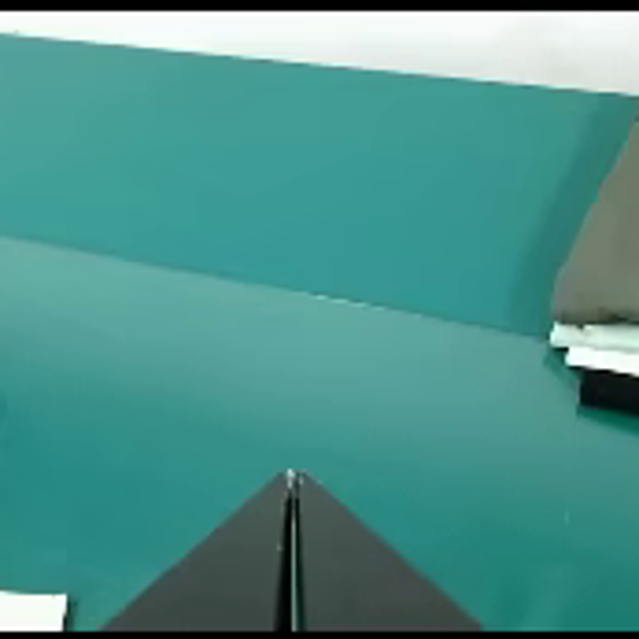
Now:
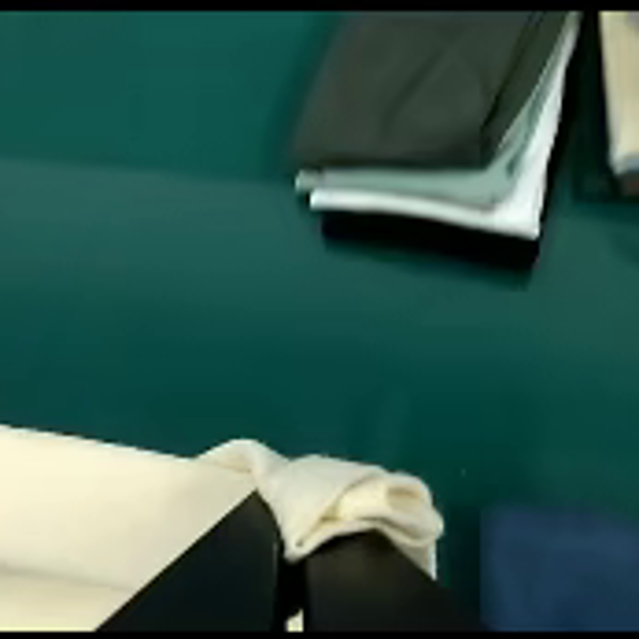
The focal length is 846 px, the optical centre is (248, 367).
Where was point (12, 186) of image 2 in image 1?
[247, 317]
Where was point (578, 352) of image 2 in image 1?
out of view
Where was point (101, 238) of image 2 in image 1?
[335, 381]
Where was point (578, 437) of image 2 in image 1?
out of view
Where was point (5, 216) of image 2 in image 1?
[237, 346]
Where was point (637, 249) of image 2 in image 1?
out of view
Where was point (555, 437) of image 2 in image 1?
out of view
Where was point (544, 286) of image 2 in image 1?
out of view
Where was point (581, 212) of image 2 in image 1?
out of view
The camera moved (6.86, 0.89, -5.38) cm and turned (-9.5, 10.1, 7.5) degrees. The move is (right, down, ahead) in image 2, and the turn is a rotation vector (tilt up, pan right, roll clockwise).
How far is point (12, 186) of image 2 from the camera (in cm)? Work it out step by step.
Same point in image 1: (247, 317)
Lens distortion: small
Corrected for the turn = (247, 317) rotated by (9.5, -10.1, -7.5) degrees = (78, 182)
Disparity in x = 78 - 12 = 66 px
Pixels from centre = 78 - 248 = -170 px
Depth = (focal length * move right - pixels from centre * move ahead) / disparity = (846 * 6.86 - (-170) * (-5.38)) / 66 = (5803.56 - 914.6) / 66 = 4888.96 / 66 = 74.1 cm
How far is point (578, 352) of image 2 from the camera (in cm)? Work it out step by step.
Same point in image 1: out of view, so can't triangulate
Depth ~ 61.0 cm
